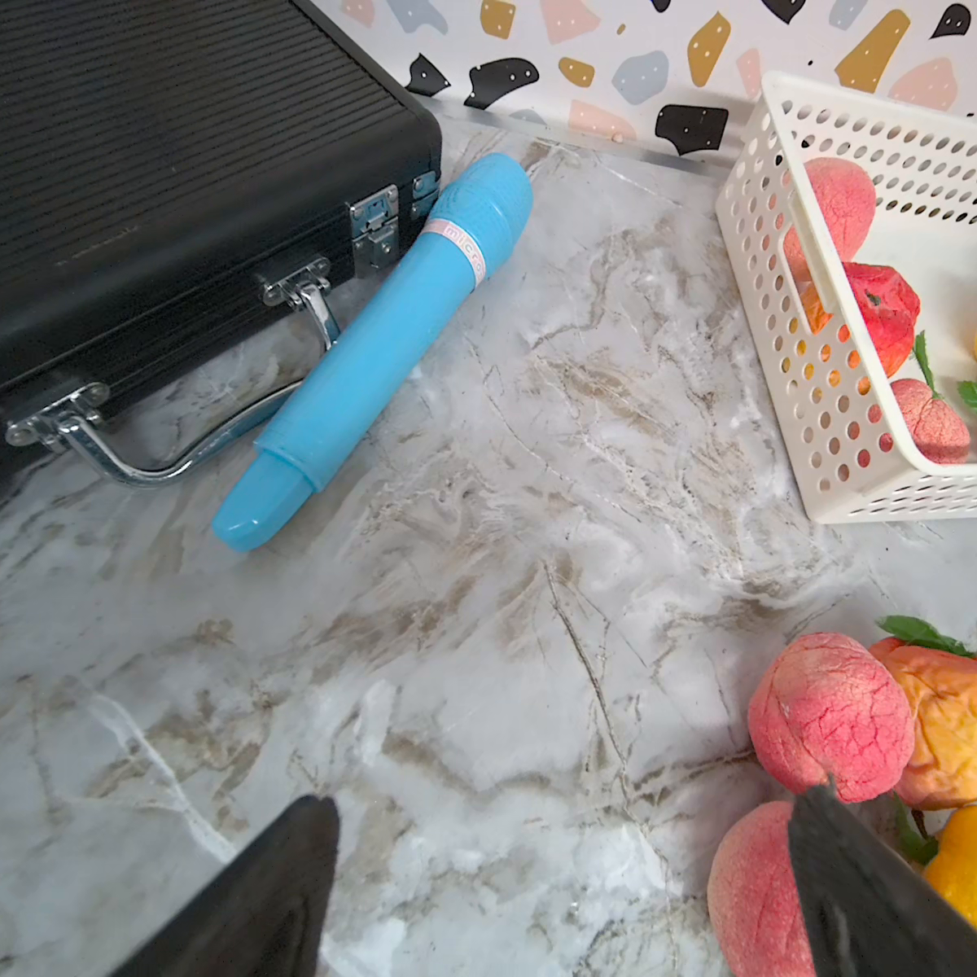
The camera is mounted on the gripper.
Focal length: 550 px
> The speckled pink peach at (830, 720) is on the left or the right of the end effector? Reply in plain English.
Measured against the claw, the speckled pink peach at (830, 720) lies right.
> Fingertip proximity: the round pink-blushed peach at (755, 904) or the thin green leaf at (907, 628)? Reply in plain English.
Between the round pink-blushed peach at (755, 904) and the thin green leaf at (907, 628), my fingertips are closest to the round pink-blushed peach.
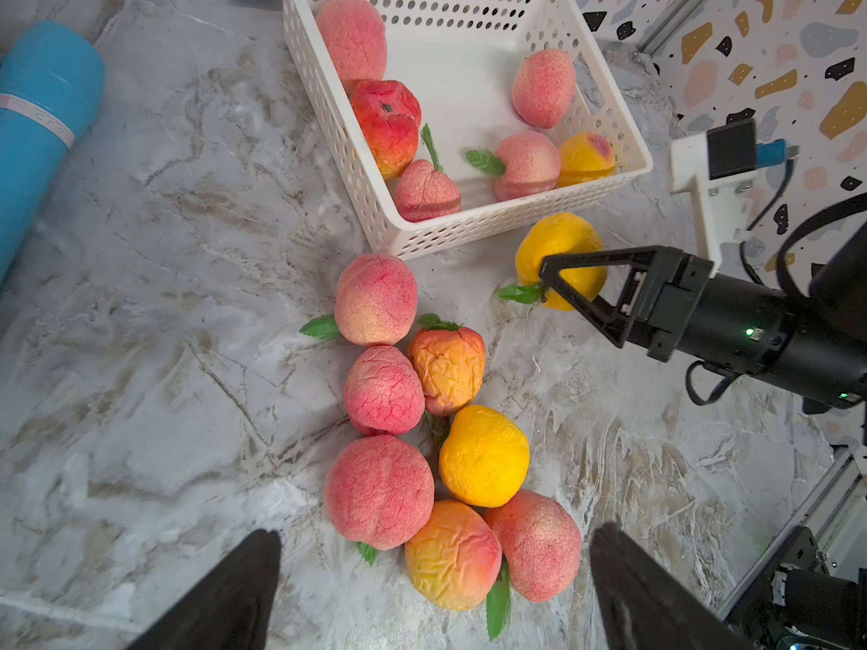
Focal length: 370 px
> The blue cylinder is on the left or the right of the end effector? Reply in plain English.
Measured against the claw, the blue cylinder lies left.
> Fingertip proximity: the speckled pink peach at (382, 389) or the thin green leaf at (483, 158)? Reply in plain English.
Between the speckled pink peach at (382, 389) and the thin green leaf at (483, 158), my fingertips are closest to the speckled pink peach.
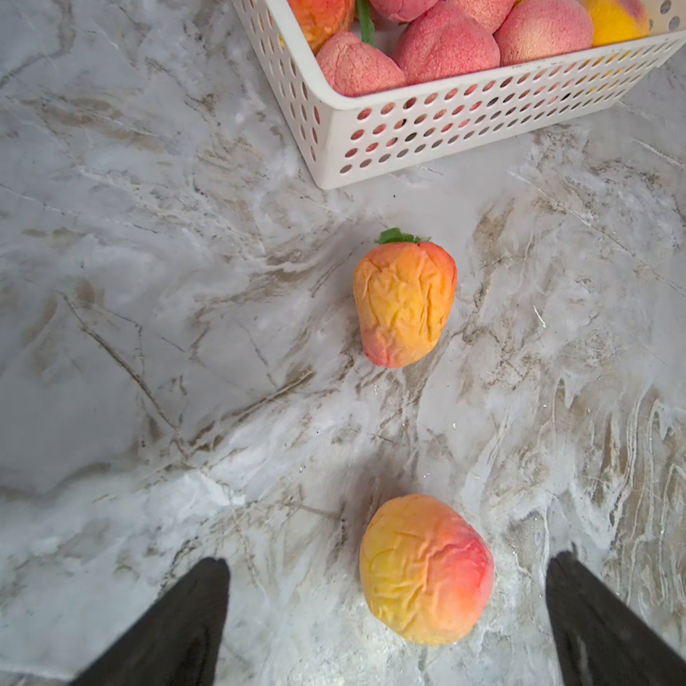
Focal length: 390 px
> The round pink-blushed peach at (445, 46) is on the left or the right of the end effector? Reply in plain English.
Measured against the claw, the round pink-blushed peach at (445, 46) lies right.
